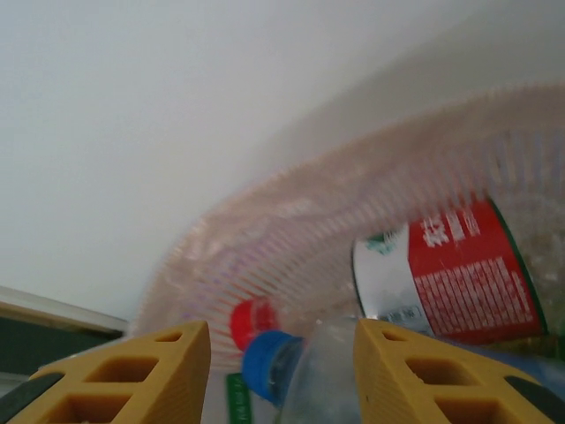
Tell me which of the bin at <291, 238> and the spot at <505, 198> is more distant from the lens. -> The bin at <291, 238>.
how far between the spot at <505, 198> and the bin at <291, 238>
I need it in centimetres. -> 10.2 centimetres.
What distance separates the spot at <297, 275> from the camera? I need it in centimetres. -> 21.4 centimetres.
I need the actual distance from the spot at <542, 93> to the spot at <515, 199>, not the on-screen one. I need it in centimetres. -> 4.3 centimetres.
How far is the spot at <515, 199> from me, looking through this camera? I need it in centimetres. -> 14.0 centimetres.
Estimate depth: the spot at <542, 93>. I need it in centimetres. -> 11.5 centimetres.
